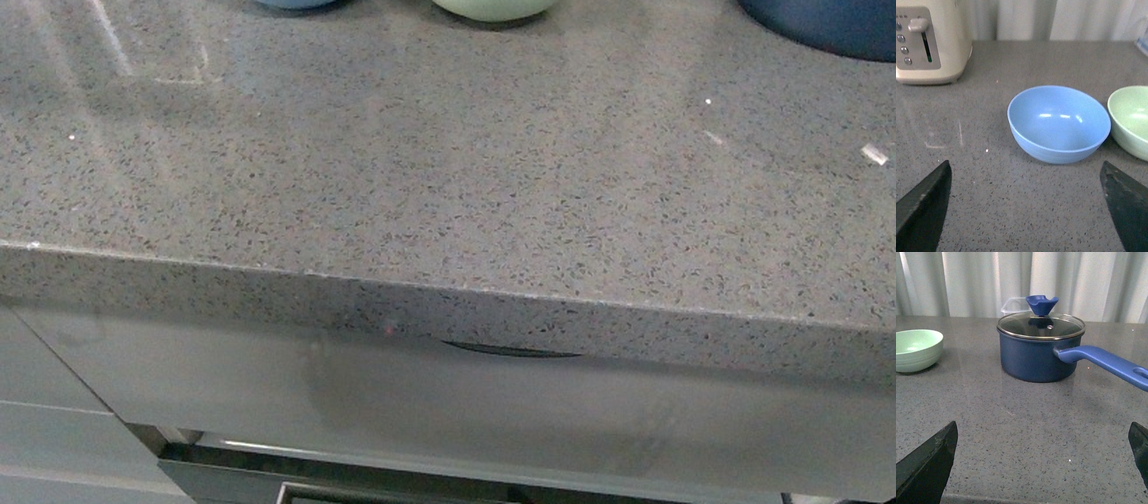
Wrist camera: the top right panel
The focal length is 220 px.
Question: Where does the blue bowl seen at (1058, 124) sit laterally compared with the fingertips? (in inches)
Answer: It's 3 in right.

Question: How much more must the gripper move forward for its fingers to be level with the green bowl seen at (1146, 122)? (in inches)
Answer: Roughly 9 in ahead of the tips.

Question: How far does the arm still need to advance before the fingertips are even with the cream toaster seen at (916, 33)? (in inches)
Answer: Still 12 in.

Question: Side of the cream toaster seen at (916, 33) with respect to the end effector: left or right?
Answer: That's left.

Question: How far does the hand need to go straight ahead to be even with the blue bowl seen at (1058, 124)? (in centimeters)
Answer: Something like 21 cm.

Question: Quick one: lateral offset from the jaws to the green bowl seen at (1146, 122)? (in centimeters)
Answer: Estimate: 21 cm right.

